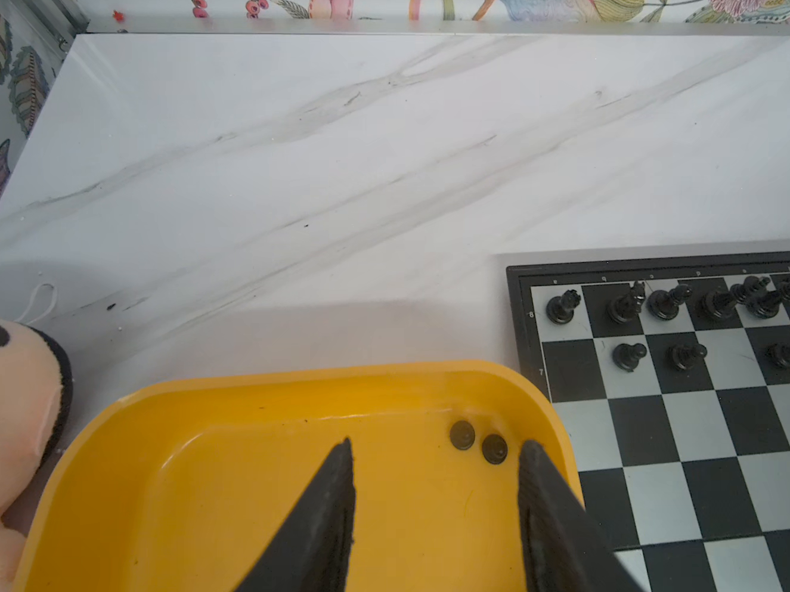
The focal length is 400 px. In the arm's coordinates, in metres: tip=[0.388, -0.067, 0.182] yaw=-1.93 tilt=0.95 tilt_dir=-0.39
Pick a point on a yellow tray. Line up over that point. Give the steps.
Yellow tray: at (175, 487)
Going straight down, the gripper lands at: (422, 465)
Error right in the image: about -0.145 m
Error up in the image: about -0.010 m
Image right, in the arm's axes = (cos(yaw), sin(yaw)) = (cos(-1.93), sin(-1.93)) = (-0.352, -0.936)
Image up, in the arm's axes = (-sin(yaw), cos(yaw)) = (0.936, -0.352)
Move = error right * image right + error up * image up = -0.145 * (-0.352, -0.936) + (-0.010) * (0.936, -0.352) = (0.042, 0.139) m
New position = tip + move = (0.388, -0.067) + (0.042, 0.139) = (0.430, 0.072) m
Distance to move = sqrt(0.042^2 + 0.139^2) = 0.145 m
Lined up to begin with (within 0.02 m)? 0.145 >= 0.02, so no
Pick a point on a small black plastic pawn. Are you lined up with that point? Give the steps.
Small black plastic pawn: at (783, 355)
Going straight down, the gripper lands at: (422, 465)
Error right in the image: about 0.235 m
Error up in the image: about 0.057 m
Image right, in the arm's axes = (cos(yaw), sin(yaw)) = (cos(-1.93), sin(-1.93)) = (-0.352, -0.936)
Image up, in the arm's axes = (-sin(yaw), cos(yaw)) = (0.936, -0.352)
Move = error right * image right + error up * image up = 0.235 * (-0.352, -0.936) + 0.057 * (0.936, -0.352) = (-0.029, -0.240) m
New position = tip + move = (0.388, -0.067) + (-0.029, -0.240) = (0.359, -0.307) m
Distance to move = sqrt((-0.029)^2 + (-0.240)^2) = 0.242 m
Lined up (within 0.02 m)? 0.242 >= 0.02, so no
